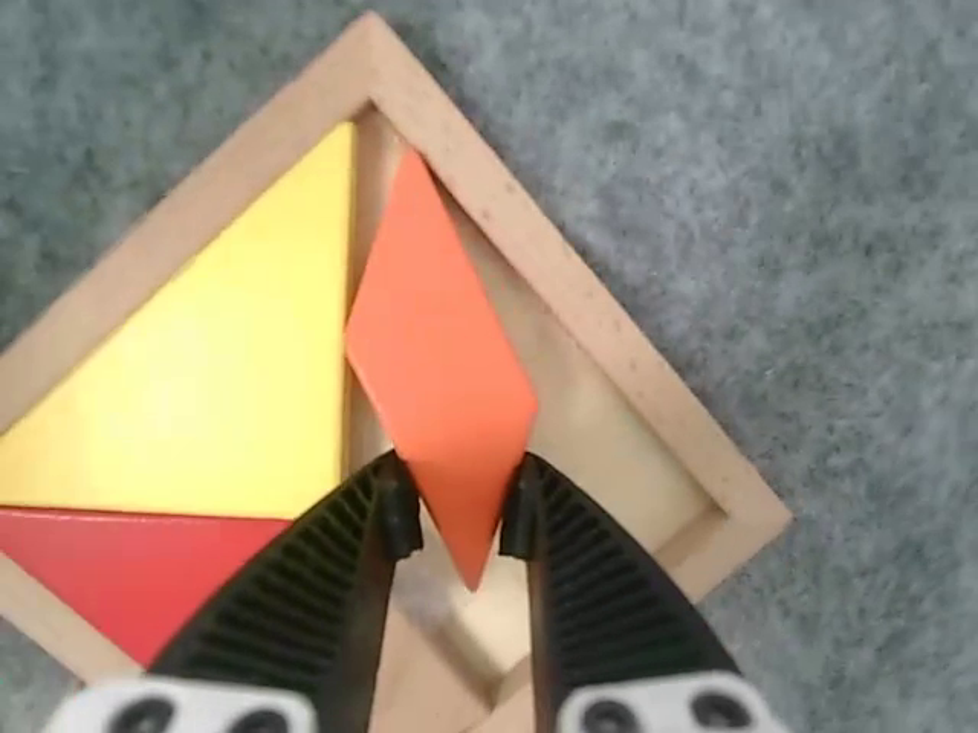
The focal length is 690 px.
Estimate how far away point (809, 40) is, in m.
0.127
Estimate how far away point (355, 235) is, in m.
0.120
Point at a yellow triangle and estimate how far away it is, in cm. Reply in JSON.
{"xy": [214, 382], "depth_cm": 11.9}
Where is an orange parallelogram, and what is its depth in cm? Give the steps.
Location: (440, 367)
Opposite edges: (373, 402), (508, 337)
Size in the image = √((508 − 373)² + (402 − 337)²) = 150 px
True size ≈ 2.5 cm
Depth = focal length × true size ÷ size in the image = 690 × 2.5 ÷ 150 = 11.5 cm
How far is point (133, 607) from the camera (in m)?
0.126
